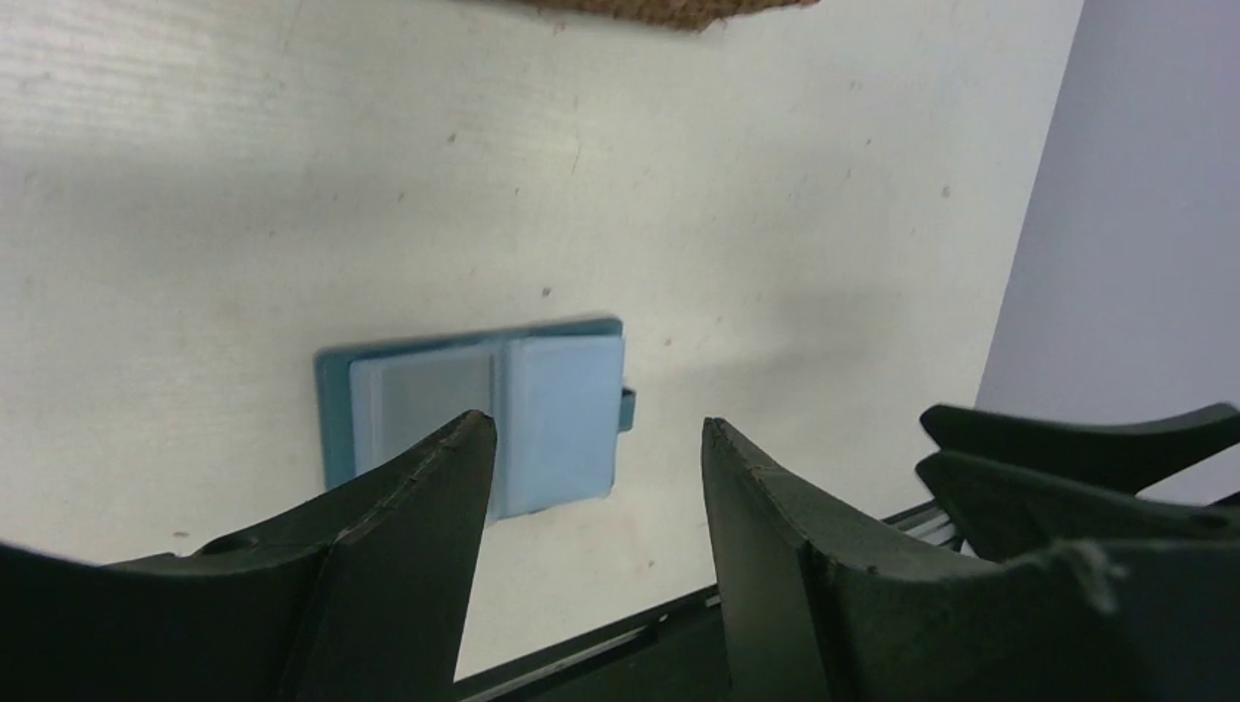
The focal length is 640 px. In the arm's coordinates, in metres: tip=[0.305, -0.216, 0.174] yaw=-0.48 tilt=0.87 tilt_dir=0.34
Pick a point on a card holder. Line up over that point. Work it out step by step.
Card holder: at (549, 410)
Spot straight below the gripper: (370, 311)
Error right in the image ≈ 0.079 m
Error up in the image ≈ -0.059 m
Image right, in the arm's axes = (cos(yaw), sin(yaw)) = (cos(-0.48), sin(-0.48)) = (0.887, -0.462)
Image up, in the arm's axes = (-sin(yaw), cos(yaw)) = (0.462, 0.887)
Move = error right × image right + error up × image up = 0.079 × (0.887, -0.462) + (-0.059) × (0.462, 0.887) = (0.043, -0.089) m
Target = tip + move = (0.305, -0.216) + (0.043, -0.089) = (0.348, -0.305) m
Distance to move = √(0.043² + (-0.089)²) = 0.099 m
Already lined up (within 0.02 m)? 0.099 ≥ 0.02, so no
